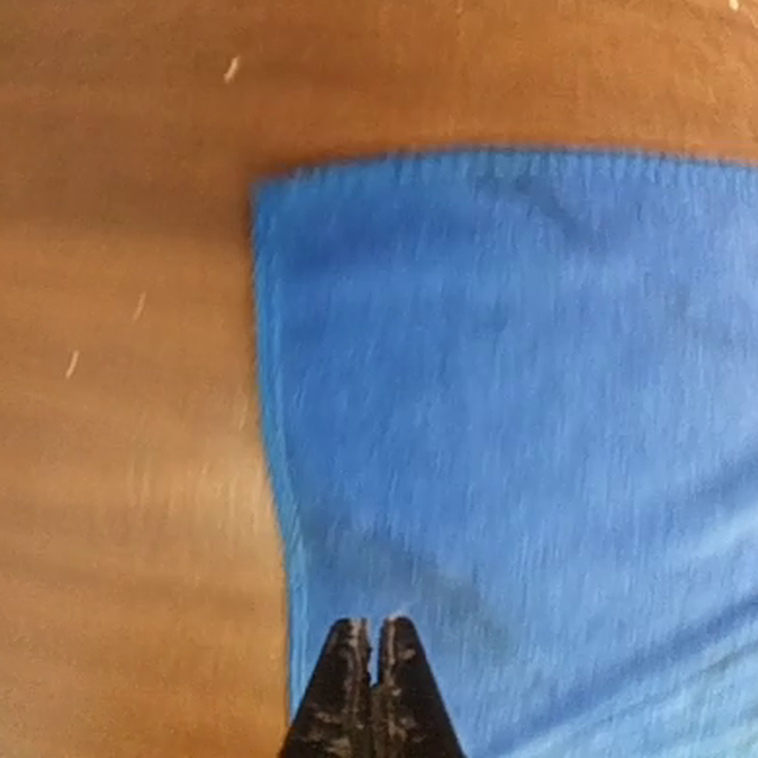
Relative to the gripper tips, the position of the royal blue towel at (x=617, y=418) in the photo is higher.
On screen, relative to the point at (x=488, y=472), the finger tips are lower.
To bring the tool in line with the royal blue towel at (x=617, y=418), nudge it right.
